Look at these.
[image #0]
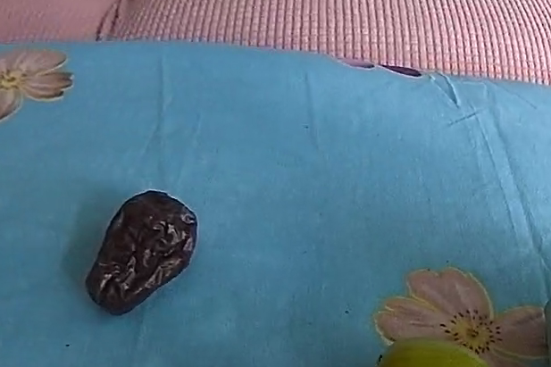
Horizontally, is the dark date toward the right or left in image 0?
Left
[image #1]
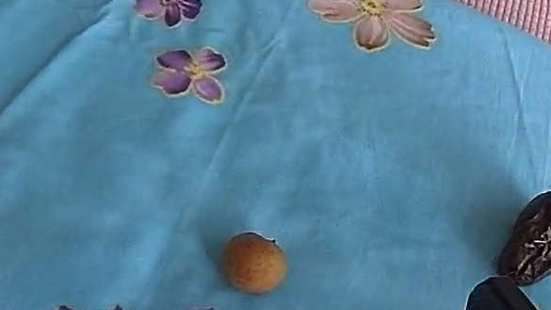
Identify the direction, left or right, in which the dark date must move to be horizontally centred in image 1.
Left
